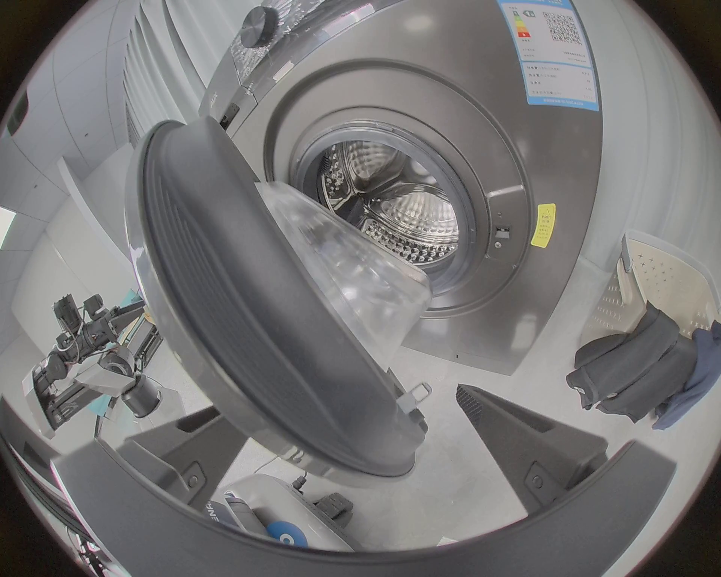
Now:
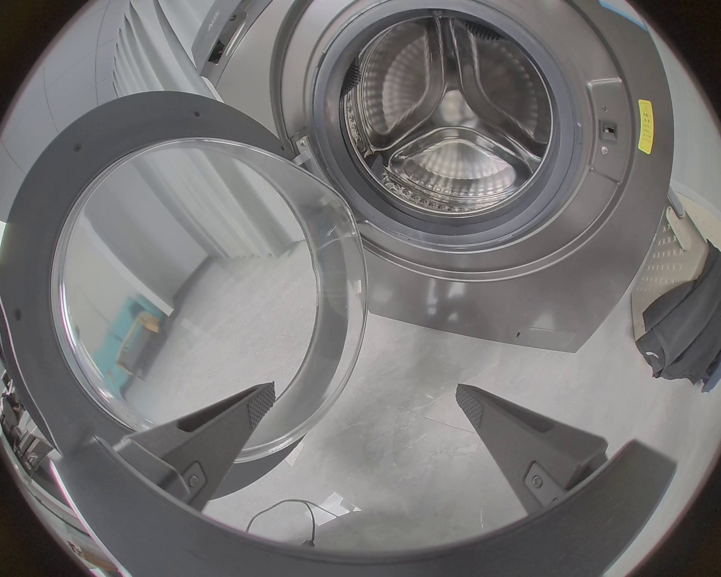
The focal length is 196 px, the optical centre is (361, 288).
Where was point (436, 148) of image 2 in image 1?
[407, 196]
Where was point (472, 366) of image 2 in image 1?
[423, 375]
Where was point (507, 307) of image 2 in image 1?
[443, 336]
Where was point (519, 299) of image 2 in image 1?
[449, 332]
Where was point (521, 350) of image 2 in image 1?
[465, 367]
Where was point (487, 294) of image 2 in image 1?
[426, 325]
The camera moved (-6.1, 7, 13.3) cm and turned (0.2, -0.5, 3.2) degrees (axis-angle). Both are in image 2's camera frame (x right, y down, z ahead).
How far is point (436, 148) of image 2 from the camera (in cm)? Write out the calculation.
Match in image 1: (407, 196)
Lens distortion: too large to triangulate
Depth by eye ≈ 40.3 cm
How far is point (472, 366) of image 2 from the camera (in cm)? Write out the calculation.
Match in image 1: (423, 375)
Lens distortion: too large to triangulate
Depth by eye ≈ 42.0 cm
